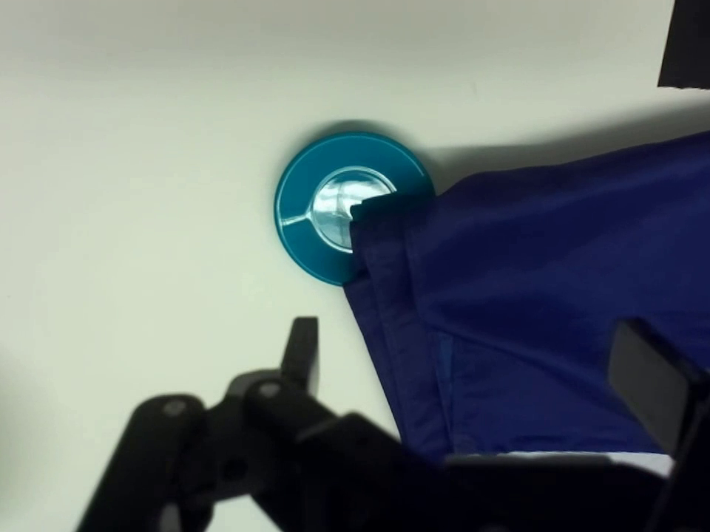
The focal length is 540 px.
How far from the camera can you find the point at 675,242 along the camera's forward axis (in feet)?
1.025

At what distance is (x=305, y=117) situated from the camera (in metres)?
0.324

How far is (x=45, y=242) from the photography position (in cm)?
34.7

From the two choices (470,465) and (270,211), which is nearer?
(470,465)

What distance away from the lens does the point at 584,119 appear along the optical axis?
0.326 m

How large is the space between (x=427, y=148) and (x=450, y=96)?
33 mm

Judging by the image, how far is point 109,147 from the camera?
32.8 cm

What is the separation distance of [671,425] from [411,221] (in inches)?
7.76

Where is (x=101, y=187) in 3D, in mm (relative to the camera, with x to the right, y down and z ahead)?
(-156, -49, 336)

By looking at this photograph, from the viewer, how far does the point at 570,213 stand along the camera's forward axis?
12.00 inches

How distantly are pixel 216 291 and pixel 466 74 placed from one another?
207 mm

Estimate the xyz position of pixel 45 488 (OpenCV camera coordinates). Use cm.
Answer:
(-23.3, 16.8, 40.9)

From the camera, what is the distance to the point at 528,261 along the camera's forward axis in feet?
1.035

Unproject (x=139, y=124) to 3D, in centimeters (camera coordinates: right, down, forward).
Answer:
(-12.8, -8.4, 32.4)

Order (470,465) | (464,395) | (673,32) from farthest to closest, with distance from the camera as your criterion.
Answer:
(464,395) > (673,32) > (470,465)

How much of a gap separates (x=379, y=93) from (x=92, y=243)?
204 millimetres

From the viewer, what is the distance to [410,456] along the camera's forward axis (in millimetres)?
89

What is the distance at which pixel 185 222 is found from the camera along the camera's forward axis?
0.344 metres

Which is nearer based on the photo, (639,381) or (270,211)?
(639,381)

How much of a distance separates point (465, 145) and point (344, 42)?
0.306 feet

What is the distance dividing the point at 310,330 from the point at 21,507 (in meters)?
0.400

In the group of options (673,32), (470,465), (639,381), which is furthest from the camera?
(673,32)
